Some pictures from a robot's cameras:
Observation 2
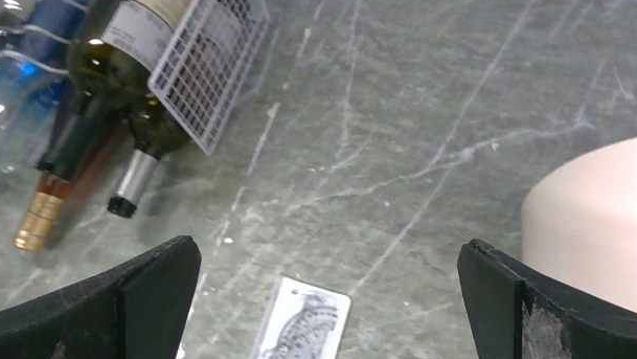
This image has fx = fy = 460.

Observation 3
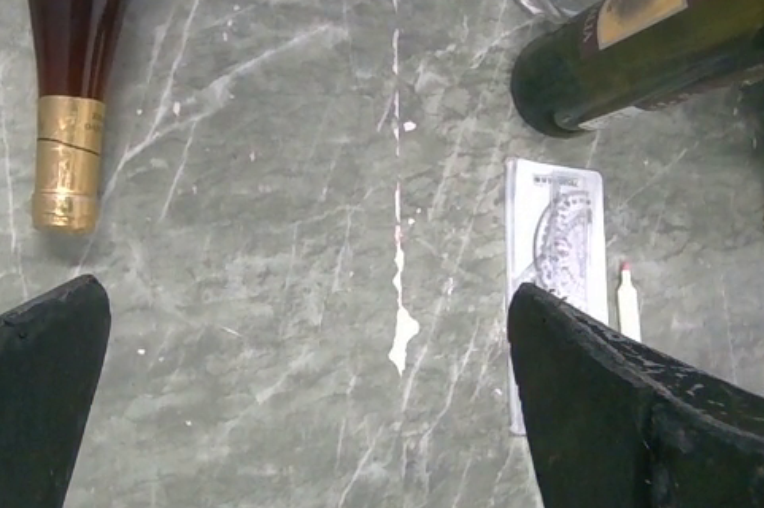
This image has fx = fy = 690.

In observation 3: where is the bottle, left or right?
Right

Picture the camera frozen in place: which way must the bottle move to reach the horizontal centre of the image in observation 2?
Right

